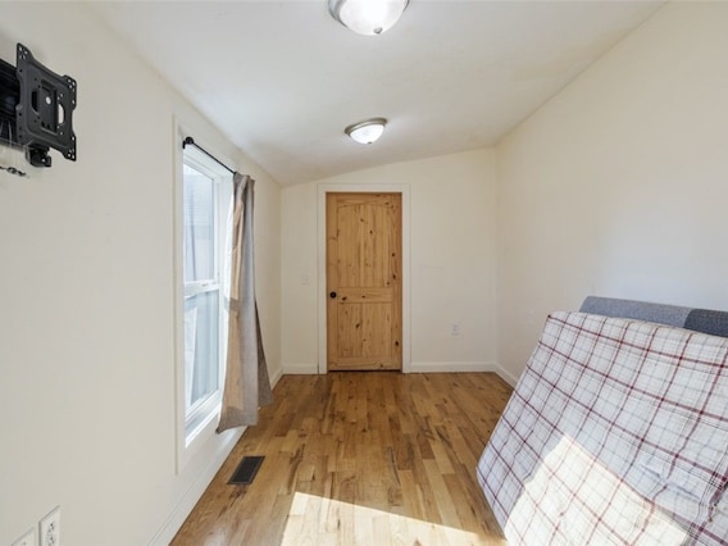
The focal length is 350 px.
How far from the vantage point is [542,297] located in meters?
2.89

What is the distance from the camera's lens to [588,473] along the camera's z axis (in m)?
1.30

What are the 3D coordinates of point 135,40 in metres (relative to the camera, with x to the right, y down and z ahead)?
(-0.84, -0.85, 1.30)

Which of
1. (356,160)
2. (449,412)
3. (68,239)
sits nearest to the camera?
(68,239)

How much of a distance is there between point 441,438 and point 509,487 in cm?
86

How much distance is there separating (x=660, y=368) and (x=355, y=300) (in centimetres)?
310

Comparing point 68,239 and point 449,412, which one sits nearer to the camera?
point 68,239

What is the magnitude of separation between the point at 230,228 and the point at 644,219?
2429mm

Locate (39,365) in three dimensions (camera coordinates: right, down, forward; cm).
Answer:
(-85, 24, 94)

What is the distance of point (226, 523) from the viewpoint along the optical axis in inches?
66.7

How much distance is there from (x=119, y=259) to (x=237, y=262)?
1.04 metres

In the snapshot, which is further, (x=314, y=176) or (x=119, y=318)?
(x=314, y=176)

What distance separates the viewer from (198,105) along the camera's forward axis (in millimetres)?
1853

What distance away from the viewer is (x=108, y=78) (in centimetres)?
121

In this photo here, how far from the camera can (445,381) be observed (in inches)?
145

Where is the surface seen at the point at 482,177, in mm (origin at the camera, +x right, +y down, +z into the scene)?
(1349, -1081, 3908)

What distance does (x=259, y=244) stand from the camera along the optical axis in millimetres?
3129

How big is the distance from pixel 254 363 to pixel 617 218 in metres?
2.43

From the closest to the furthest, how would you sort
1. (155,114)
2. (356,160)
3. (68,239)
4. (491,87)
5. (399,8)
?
(68,239)
(399,8)
(155,114)
(491,87)
(356,160)

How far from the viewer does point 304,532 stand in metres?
1.62

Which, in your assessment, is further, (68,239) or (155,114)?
(155,114)

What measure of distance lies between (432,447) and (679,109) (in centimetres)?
230

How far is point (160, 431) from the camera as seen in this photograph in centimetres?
153
